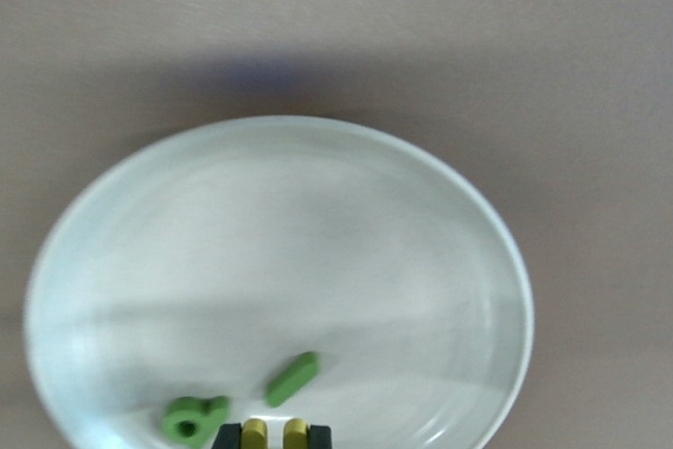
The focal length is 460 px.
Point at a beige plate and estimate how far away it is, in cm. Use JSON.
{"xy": [281, 237], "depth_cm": 18.2}
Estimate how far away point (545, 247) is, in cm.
19.2
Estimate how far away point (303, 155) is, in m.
0.164
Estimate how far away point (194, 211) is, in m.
0.175
